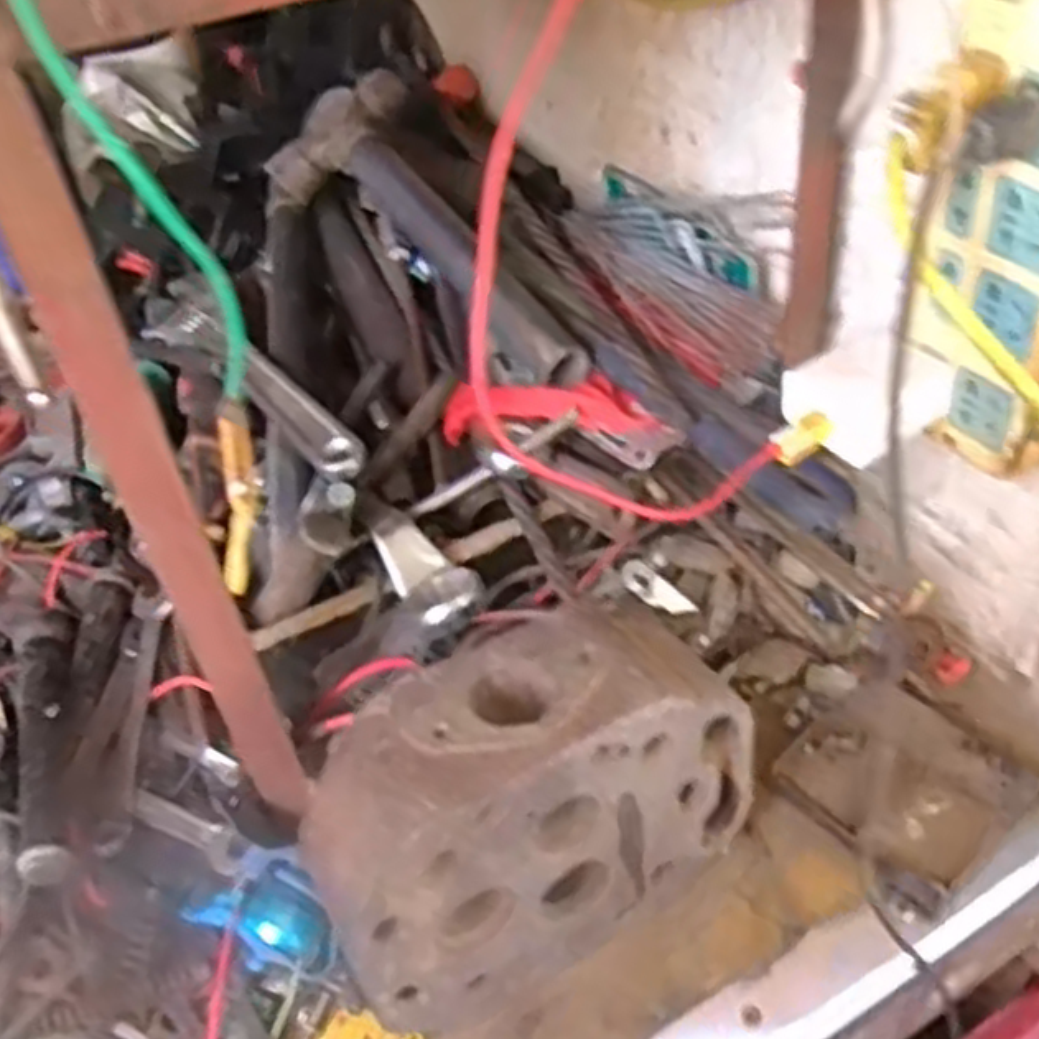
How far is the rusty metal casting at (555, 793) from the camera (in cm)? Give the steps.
Opposite edges: (340, 950), (743, 700)
Real size ≈ 22.5 cm
Size in pixels = √((743 − 340)² + (950 − 700)²) = 474 px
Focal length ≈ 1090 px
Distance = focal length × real size ÷ size in pixels = 1090 × 22.5 ÷ 474 = 51.7 cm
